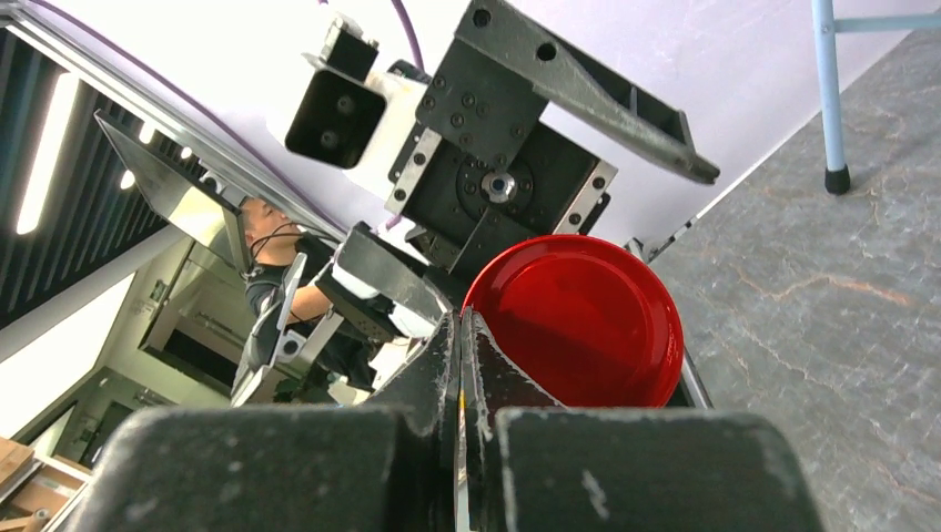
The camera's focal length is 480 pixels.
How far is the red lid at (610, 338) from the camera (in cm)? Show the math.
Real size ≈ 6.3 cm
Endpoints: (505, 252), (673, 391)
Apparent size = √((673 − 505)² + (391 − 252)²) = 218 px
Distance = focal length × real size ÷ apparent size = 480 × 6.3 ÷ 218 = 13.9 cm
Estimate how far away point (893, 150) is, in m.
0.438
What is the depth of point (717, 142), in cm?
65.9
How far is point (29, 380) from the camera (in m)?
3.461
